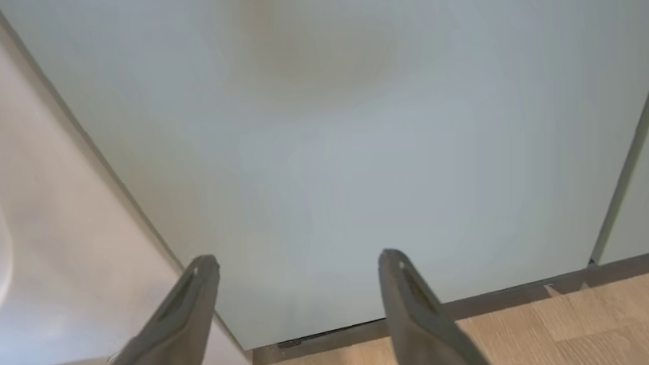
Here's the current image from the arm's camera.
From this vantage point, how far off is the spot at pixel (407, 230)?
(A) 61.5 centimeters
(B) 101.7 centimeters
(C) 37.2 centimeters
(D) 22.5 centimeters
(C)
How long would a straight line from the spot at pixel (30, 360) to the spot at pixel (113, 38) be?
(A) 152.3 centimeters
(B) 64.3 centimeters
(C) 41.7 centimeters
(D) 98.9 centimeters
(C)
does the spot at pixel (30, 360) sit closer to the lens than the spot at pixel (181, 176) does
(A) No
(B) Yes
(A)
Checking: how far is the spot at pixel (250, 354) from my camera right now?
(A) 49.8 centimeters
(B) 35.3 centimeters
(A)
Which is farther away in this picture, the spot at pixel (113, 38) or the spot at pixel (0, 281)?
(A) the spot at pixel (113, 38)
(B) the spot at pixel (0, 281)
(B)
